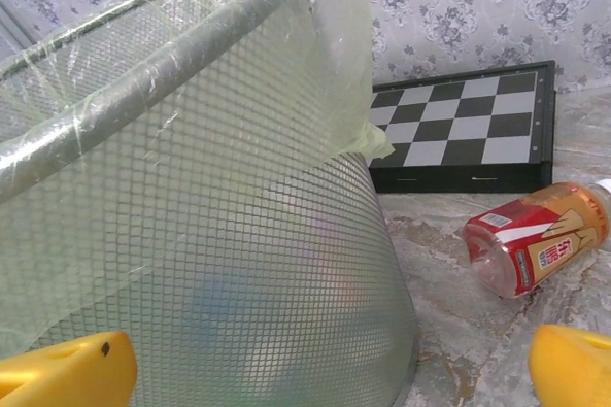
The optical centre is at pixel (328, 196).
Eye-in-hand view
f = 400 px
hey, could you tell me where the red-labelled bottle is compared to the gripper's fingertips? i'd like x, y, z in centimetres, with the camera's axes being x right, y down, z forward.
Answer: (14.7, -0.7, 18.9)
